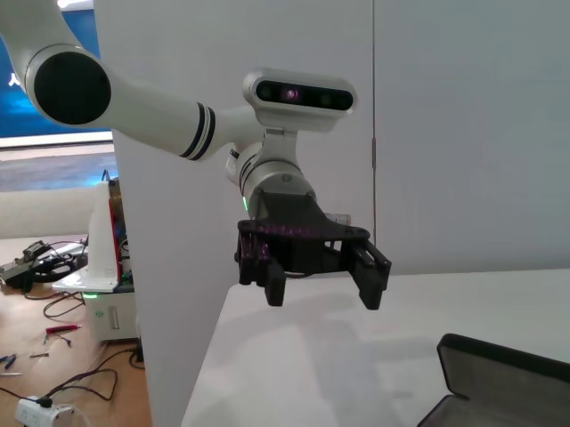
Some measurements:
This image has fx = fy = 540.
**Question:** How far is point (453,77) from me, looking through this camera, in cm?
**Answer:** 75.1 cm.

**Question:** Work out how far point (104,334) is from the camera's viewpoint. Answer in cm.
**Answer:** 205.3 cm.

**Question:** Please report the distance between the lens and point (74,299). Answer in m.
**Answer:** 2.511 m.

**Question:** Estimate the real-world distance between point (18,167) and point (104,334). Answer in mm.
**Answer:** 2476 mm.

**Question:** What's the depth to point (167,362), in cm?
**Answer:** 89.4 cm.

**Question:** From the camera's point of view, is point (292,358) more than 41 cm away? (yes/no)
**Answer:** Yes.

